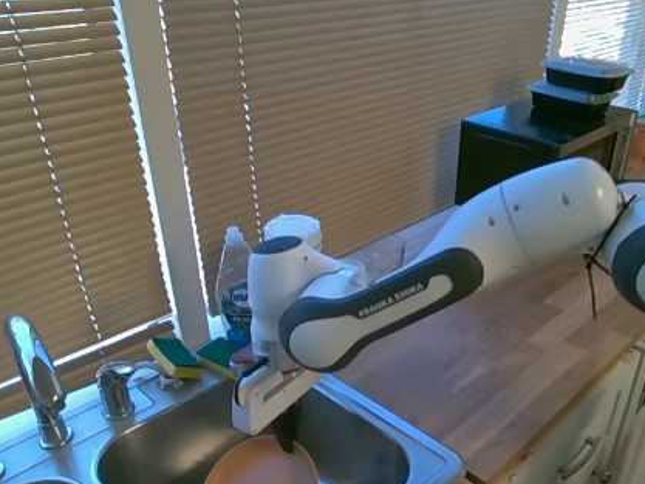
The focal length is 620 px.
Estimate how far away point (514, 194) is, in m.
0.711
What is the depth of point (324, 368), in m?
0.763
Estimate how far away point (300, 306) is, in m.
0.759
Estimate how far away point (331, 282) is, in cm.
81.6
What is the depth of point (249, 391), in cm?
85.3
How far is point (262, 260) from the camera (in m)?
0.823
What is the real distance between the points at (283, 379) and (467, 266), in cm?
34.6
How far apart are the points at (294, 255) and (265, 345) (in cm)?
13.8
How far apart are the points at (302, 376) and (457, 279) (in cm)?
34.1
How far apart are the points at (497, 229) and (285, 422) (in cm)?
45.0
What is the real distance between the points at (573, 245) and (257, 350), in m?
0.444
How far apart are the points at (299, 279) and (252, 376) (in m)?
0.154
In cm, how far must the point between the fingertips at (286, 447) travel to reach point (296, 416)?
6.0
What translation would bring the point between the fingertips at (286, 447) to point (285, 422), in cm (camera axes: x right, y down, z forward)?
0.2, -4.9, -4.4
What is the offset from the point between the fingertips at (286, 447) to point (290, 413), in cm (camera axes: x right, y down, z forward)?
0.8, -6.2, -3.9
